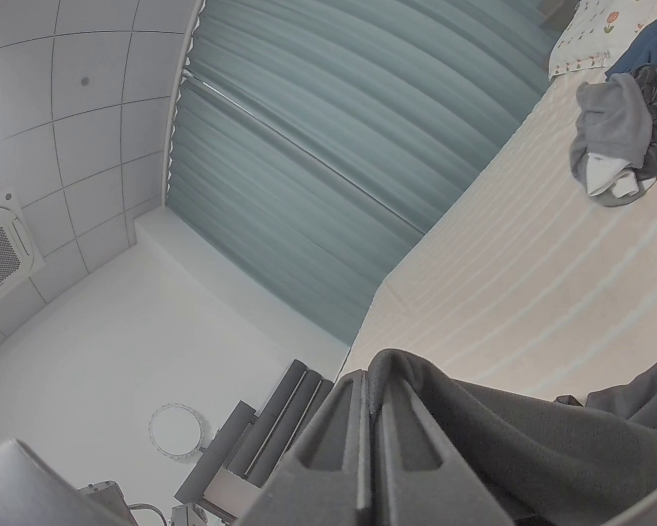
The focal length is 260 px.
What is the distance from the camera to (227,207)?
2.495 m

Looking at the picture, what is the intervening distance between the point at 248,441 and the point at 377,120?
264.1 centimetres

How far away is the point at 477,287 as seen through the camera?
0.572 meters

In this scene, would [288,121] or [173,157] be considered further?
[173,157]

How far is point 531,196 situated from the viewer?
0.537 meters

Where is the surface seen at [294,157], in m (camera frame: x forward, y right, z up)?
(1.871, -0.273, 0.798)

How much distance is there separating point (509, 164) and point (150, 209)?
3514mm

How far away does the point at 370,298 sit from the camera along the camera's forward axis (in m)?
2.342

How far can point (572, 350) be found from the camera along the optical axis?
240 mm

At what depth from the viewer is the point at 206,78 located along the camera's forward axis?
1794 millimetres

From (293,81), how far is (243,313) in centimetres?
218.1

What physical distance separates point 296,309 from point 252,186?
4.653 ft

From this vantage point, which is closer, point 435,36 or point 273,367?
point 435,36

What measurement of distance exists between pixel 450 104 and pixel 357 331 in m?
2.242

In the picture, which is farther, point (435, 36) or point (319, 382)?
point (319, 382)

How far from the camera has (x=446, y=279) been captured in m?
0.780

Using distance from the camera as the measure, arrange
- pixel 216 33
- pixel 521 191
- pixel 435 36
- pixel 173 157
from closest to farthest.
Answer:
pixel 521 191 → pixel 435 36 → pixel 216 33 → pixel 173 157

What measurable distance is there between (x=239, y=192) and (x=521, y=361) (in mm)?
2421

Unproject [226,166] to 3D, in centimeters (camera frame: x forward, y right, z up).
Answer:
(221.0, -95.4, 85.9)

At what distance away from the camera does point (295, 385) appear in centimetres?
244.6

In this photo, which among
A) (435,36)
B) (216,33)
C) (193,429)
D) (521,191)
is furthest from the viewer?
(193,429)

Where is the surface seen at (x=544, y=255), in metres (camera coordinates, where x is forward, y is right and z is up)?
(0.390, 0.413, 0.007)

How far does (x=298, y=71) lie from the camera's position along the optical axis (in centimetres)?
148.5
